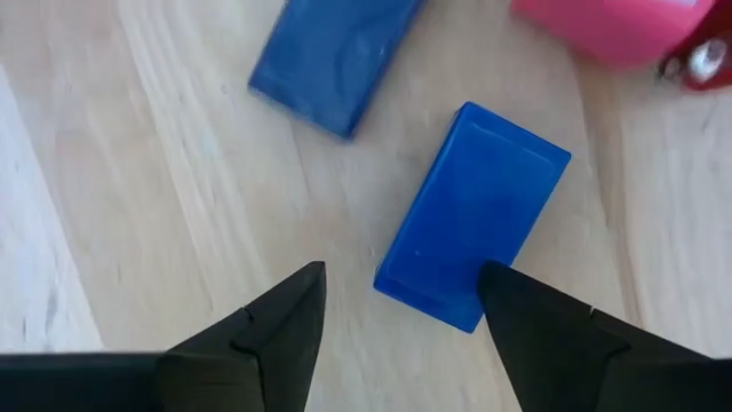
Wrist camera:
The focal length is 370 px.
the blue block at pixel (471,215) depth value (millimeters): 98
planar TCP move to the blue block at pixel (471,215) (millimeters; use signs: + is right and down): [17, -20]
